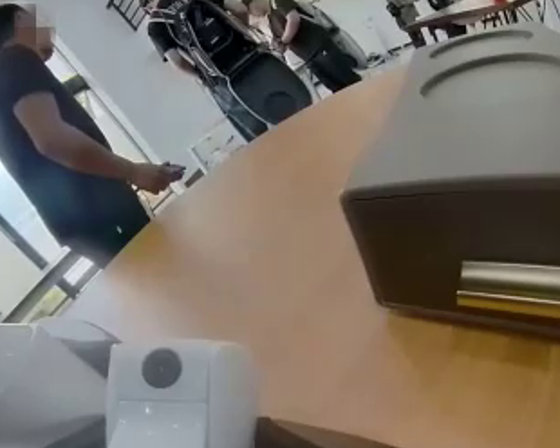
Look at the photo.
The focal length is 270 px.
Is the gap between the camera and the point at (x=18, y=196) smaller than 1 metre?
no
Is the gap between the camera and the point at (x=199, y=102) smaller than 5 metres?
no
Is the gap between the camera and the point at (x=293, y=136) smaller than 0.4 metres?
no
